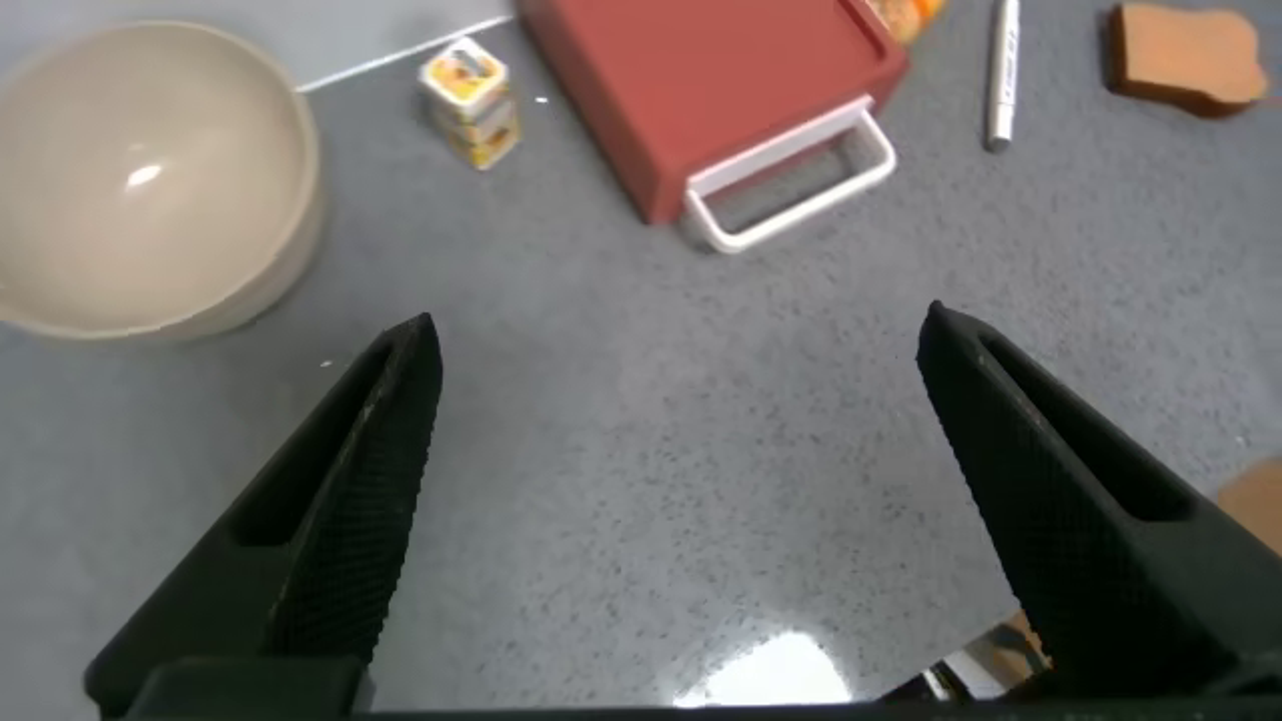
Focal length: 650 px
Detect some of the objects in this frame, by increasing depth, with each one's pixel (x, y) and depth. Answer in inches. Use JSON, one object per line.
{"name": "small yellow white box", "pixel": [467, 87], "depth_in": 15.9}
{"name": "red box with handle", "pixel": [686, 101], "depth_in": 16.5}
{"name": "beige bowl", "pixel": [157, 177], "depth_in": 16.7}
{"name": "brown object", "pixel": [1254, 499], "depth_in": 18.7}
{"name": "brown object", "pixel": [1202, 63], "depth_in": 20.5}
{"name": "white marker", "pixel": [1006, 37], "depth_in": 20.6}

